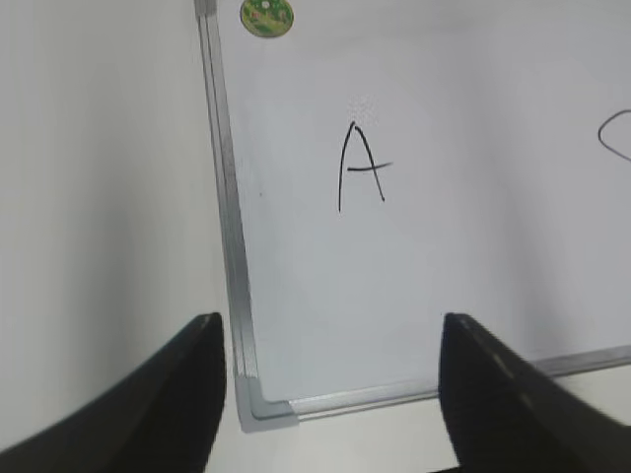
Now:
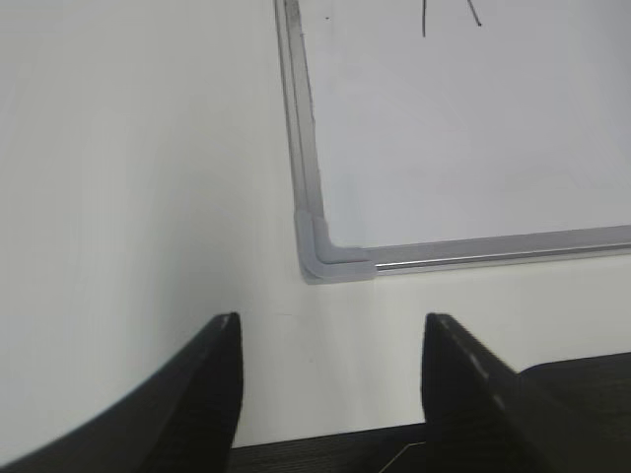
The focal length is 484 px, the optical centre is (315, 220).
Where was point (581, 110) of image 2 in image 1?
[455, 276]
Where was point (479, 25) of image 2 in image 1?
[383, 199]
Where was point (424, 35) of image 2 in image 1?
[339, 210]
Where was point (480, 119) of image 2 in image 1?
[381, 285]
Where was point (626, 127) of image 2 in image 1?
[487, 290]
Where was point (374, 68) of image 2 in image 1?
[299, 239]
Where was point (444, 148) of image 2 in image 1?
[352, 311]
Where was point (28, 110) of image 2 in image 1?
out of view
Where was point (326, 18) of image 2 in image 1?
[261, 191]
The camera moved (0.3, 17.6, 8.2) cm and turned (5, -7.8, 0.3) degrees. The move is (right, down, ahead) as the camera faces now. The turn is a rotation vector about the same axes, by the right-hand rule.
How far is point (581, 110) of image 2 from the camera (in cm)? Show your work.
Match in image 1: (455, 276)
Lens distortion: small
Without the rotation = (455, 276) rotated by (-5, 7.8, -0.3) degrees = (533, 322)
Parallax in y = 322 − 110 = 212 px
Pixels from centre = 322 − 220 = 102 px
Depth = (focal length × move down − pixels from centre × move ahead) / parallax = (484 × 17.6 − 102 × 8.2) / 212 = (8518.4 − 836.4) / 212 = 7682 / 212 = 36.2 cm
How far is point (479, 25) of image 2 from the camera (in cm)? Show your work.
Match in image 1: (383, 199)
Lens distortion: small
Without the rotation = (383, 199) rotated by (-5, 7.8, -0.3) degrees = (452, 241)
Parallax in y = 241 − 25 = 216 px
Pixels from centre = 241 − 220 = 21 px
Depth = (focal length × move down − pixels from centre × move ahead) / parallax = (484 × 17.6 − 21 × 8.2) / 216 = (8518.4 − 172.2) / 216 = 8346.2 / 216 = 38.6 cm
